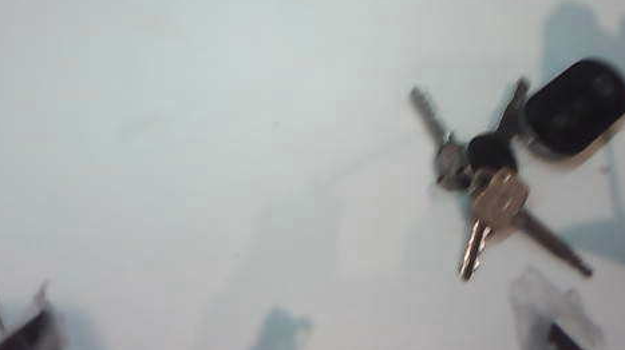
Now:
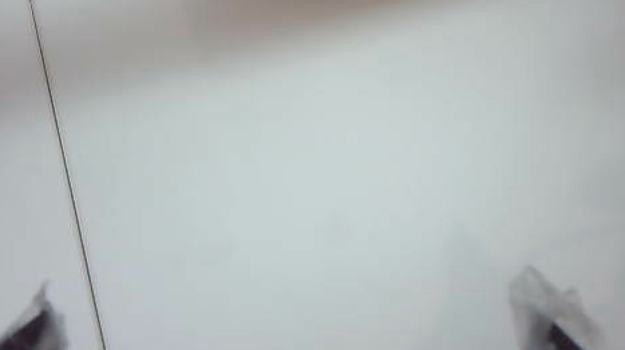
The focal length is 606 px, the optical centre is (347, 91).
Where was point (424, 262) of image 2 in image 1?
out of view
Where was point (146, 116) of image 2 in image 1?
out of view
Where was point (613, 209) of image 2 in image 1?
out of view
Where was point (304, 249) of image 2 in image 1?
out of view
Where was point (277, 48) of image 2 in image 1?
out of view
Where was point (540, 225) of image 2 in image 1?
out of view
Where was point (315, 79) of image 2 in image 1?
out of view
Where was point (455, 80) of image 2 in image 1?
out of view
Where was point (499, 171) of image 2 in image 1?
out of view
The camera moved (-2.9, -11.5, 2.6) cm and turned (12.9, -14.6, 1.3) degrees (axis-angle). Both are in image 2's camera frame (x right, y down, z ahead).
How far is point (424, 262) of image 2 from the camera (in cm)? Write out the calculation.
Same point in image 1: out of view, so can't triangulate
Depth by eye ≈ 31.6 cm
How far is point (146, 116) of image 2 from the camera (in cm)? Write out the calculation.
Same point in image 1: out of view, so can't triangulate
Depth by eye ≈ 37.1 cm
